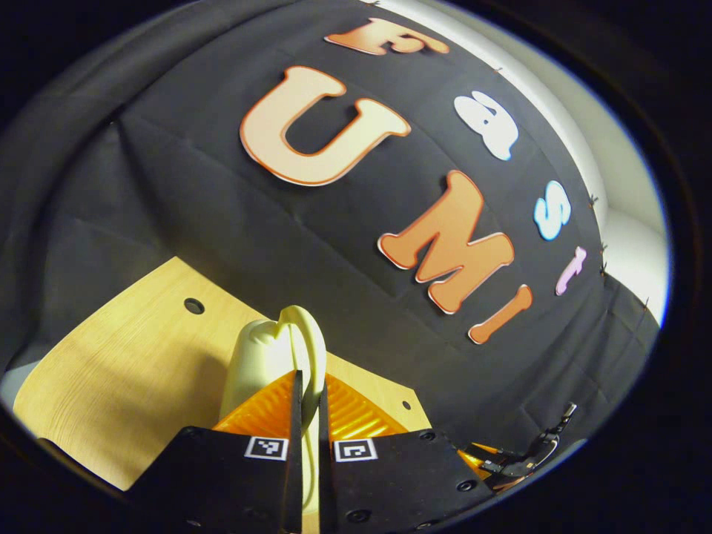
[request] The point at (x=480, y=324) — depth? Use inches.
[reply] 29.8
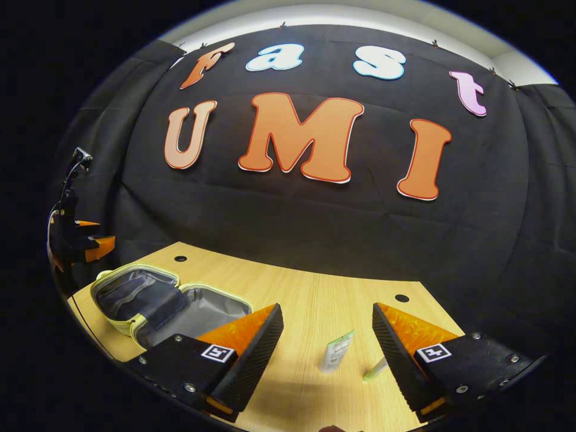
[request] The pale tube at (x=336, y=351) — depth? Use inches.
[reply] 9.2
